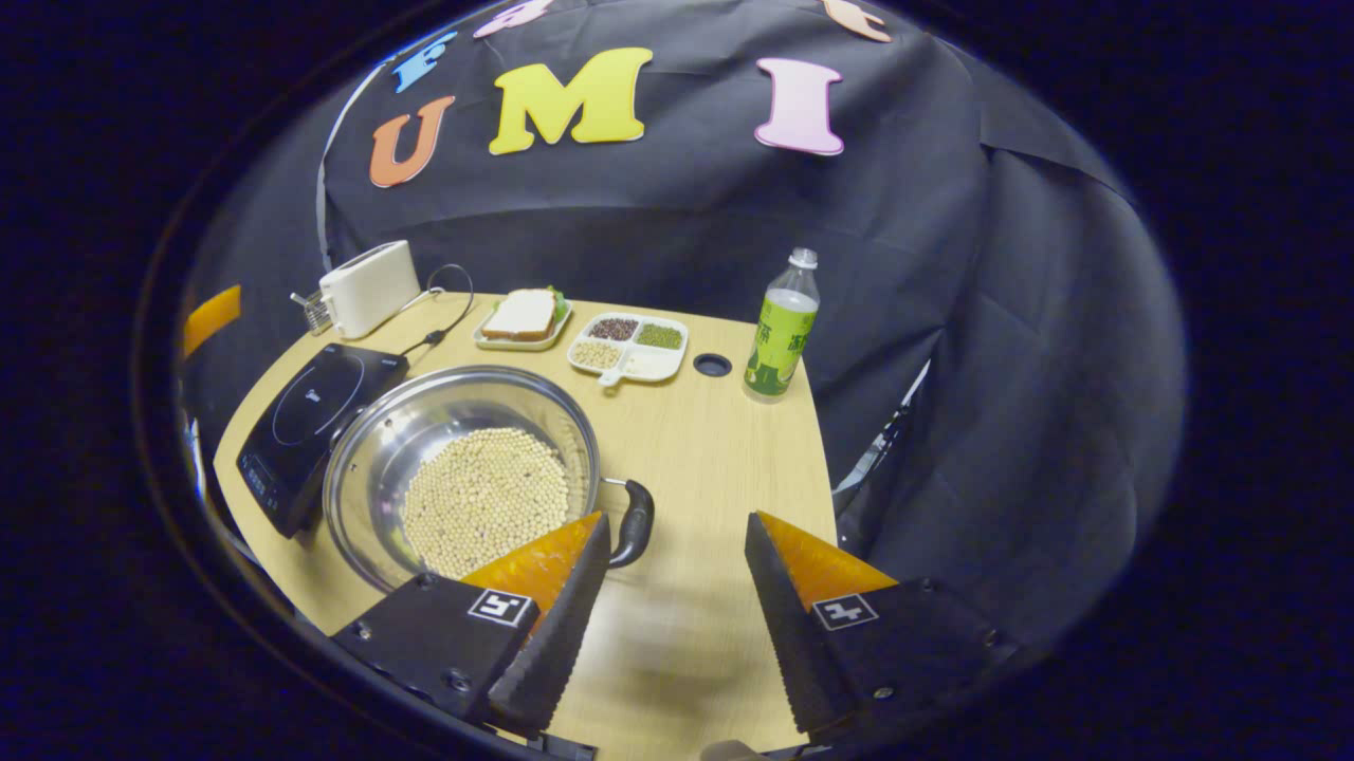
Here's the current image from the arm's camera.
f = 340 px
Does sliding the sandwich plate seen at (505, 345) across to the pot seen at (458, 400) bring it closer to the camera or take it farther from the camera?

Closer.

Should the pot seen at (458, 400) go left or right if it is to be horizontally centred in this photo?

Right.

With an aperture of 10 cm, is the gripper wide enough for the green bottle? (yes/no)

Yes.

I need the sandwich plate seen at (505, 345) at the green bottle. Do I move it left or right in the picture?

Right.

